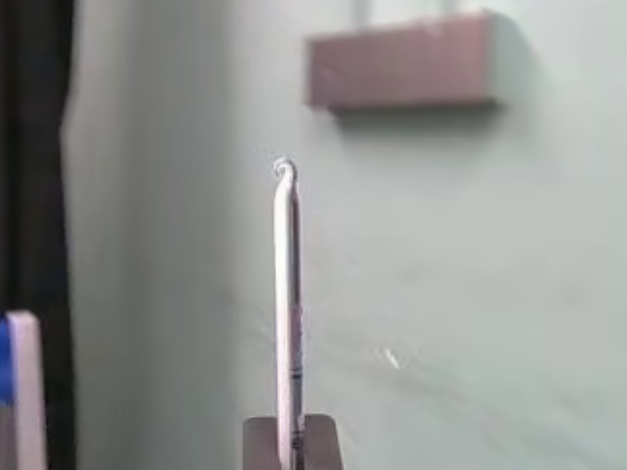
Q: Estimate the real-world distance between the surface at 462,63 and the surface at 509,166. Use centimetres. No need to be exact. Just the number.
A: 11
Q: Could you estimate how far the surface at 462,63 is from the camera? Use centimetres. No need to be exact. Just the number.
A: 75
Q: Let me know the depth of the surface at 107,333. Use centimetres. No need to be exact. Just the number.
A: 146
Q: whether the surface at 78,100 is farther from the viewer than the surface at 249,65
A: yes
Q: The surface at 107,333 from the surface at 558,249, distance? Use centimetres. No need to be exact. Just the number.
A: 97
